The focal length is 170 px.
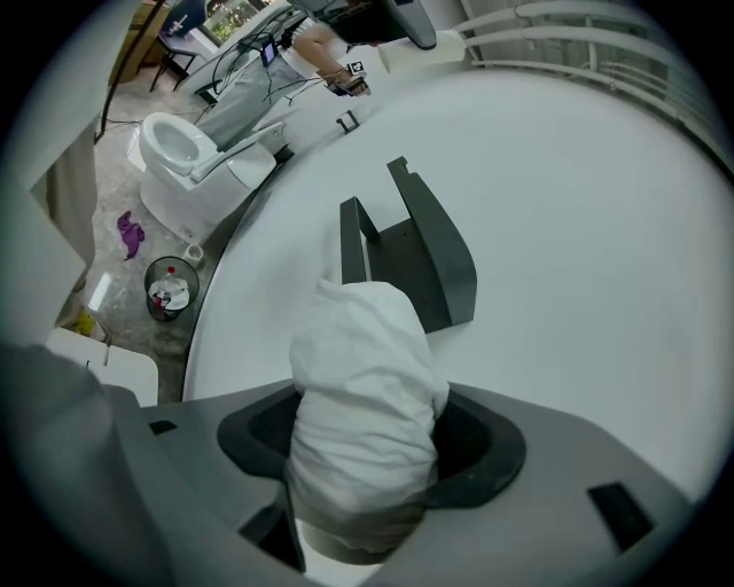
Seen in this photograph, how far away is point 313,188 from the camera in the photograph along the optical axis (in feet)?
1.679

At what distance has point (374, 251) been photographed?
0.792 feet

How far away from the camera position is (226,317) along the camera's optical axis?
0.410 m

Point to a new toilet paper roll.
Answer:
(194, 256)

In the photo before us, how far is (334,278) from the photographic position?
0.868ft

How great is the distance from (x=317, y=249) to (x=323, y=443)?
31.6 cm

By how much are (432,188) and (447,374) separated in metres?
0.269

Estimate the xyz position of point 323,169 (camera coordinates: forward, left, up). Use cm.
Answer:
(57.1, 17.1, 47.6)

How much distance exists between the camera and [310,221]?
39.9 cm

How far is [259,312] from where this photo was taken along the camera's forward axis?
1.077 feet

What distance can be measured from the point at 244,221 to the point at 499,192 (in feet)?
3.665

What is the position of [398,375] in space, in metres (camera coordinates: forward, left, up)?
(0.072, -0.013, -0.036)

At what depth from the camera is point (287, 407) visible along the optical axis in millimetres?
73

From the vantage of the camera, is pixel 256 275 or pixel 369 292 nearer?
pixel 369 292

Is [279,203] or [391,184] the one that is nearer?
[391,184]

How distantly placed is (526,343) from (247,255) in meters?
0.723

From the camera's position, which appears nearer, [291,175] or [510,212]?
[510,212]

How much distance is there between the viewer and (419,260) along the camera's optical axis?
0.198m
